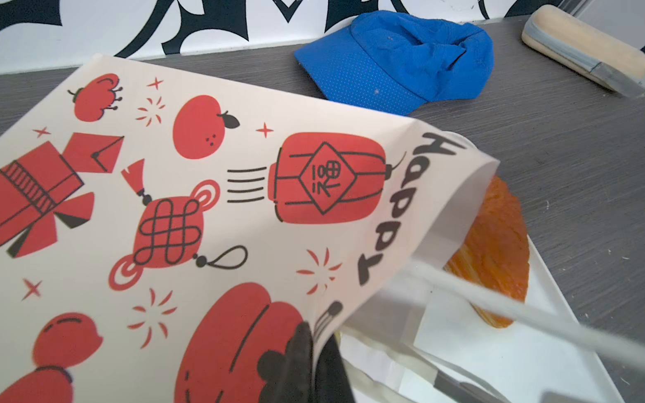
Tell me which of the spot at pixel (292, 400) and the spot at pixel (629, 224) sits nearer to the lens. The spot at pixel (292, 400)
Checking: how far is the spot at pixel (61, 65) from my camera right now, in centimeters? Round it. 33 centimetres
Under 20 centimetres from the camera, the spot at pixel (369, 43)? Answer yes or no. No
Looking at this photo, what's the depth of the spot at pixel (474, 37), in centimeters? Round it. 38 centimetres
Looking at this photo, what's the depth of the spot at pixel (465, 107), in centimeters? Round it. 39 centimetres
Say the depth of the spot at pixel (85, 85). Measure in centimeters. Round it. 18 centimetres
